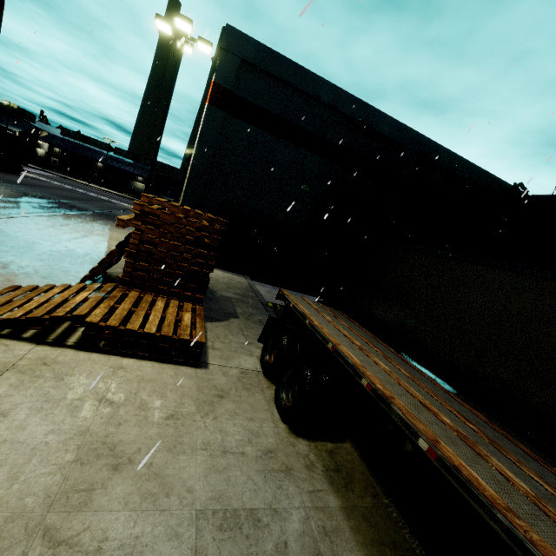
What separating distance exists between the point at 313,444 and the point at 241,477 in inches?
53.7

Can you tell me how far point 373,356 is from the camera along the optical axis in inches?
186

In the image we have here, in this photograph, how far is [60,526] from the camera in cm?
230

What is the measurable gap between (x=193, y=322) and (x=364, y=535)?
437cm

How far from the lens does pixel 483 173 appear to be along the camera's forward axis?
18.1m

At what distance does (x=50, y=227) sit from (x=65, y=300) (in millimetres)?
9245

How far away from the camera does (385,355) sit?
5.14 m

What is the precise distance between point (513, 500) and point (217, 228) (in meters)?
6.27

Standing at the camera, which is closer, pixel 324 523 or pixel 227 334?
pixel 324 523

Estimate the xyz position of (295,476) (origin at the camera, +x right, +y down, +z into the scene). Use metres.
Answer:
(0.23, 2.54, 3.56)

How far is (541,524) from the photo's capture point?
83.0 inches

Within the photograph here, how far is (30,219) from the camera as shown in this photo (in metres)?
12.1

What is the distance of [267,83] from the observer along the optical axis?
13.7 metres

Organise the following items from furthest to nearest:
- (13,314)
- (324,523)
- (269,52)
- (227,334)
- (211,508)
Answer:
(269,52)
(227,334)
(13,314)
(324,523)
(211,508)

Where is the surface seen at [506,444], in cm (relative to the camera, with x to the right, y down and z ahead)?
(280, 204, 341)

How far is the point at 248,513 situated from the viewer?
9.52 ft

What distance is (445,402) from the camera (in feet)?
12.9

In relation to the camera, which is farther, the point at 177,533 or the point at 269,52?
the point at 269,52

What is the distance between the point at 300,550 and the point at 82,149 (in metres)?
85.3

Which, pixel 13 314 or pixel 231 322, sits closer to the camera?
pixel 13 314

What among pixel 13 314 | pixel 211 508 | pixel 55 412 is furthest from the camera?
pixel 13 314

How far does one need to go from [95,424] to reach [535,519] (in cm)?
434

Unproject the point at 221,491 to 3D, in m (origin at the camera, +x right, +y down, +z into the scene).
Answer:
(-0.62, 2.34, 3.04)
